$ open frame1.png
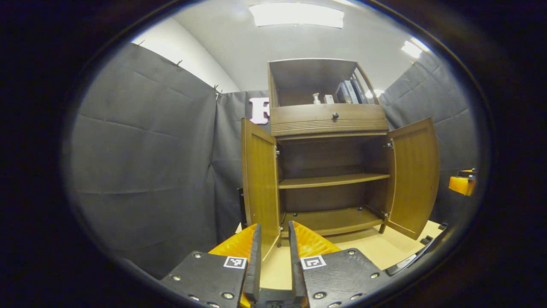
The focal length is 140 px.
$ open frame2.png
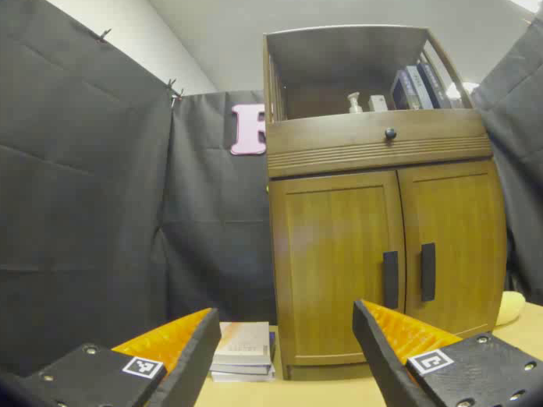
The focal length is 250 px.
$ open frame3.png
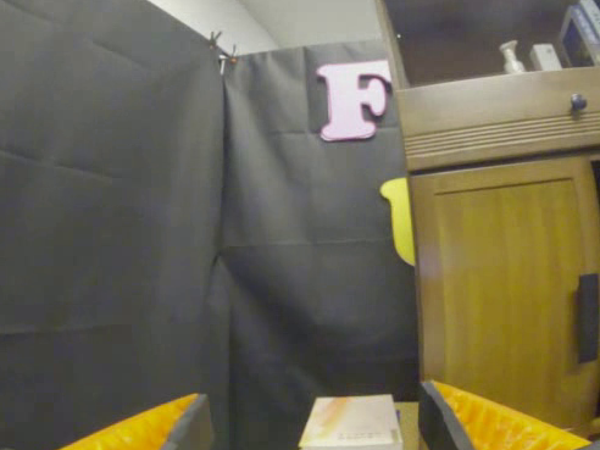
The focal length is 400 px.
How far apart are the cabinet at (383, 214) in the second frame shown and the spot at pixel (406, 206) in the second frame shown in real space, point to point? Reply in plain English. They're about 62 mm apart.
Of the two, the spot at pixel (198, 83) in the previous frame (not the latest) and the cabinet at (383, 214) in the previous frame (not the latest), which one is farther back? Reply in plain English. The farther one is the spot at pixel (198, 83) in the previous frame (not the latest).
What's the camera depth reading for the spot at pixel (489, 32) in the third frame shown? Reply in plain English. Roughly 939 mm from the viewpoint.
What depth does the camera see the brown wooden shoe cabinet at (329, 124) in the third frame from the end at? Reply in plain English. 578 mm.
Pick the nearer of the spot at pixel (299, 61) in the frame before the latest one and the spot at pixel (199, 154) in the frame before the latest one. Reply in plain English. the spot at pixel (299, 61) in the frame before the latest one
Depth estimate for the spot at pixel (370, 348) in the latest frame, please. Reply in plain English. 1199 mm or so.
